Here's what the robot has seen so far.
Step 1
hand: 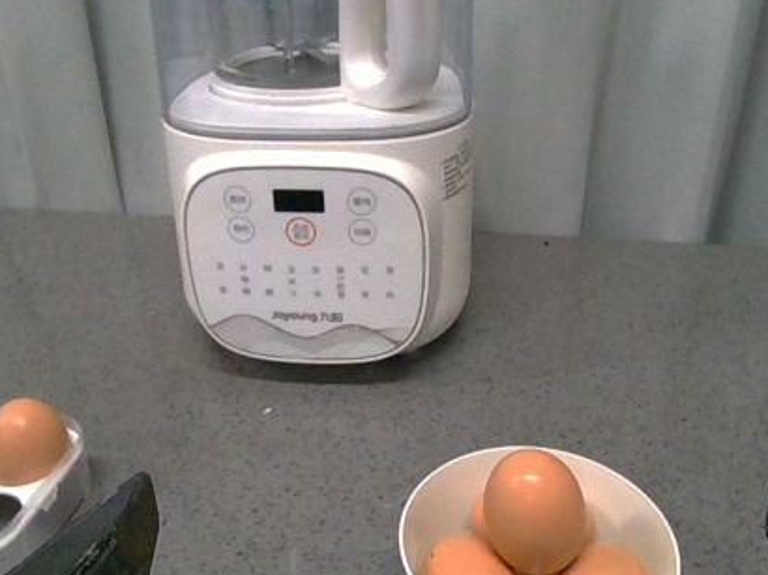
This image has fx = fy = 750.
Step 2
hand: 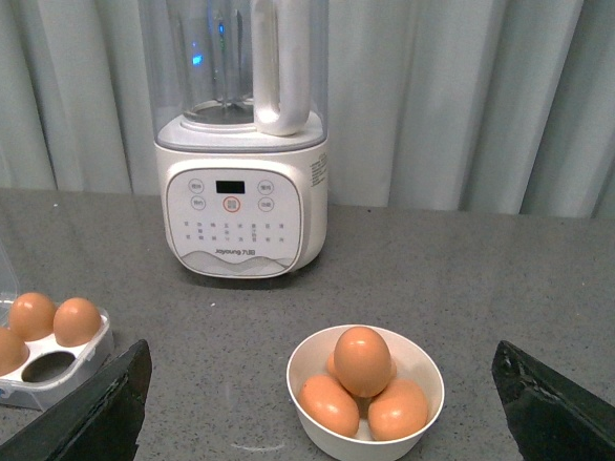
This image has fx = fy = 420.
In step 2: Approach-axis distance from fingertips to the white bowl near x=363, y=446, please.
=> 10.3cm
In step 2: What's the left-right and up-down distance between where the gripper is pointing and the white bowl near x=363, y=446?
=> 4.8cm right, 18.0cm down
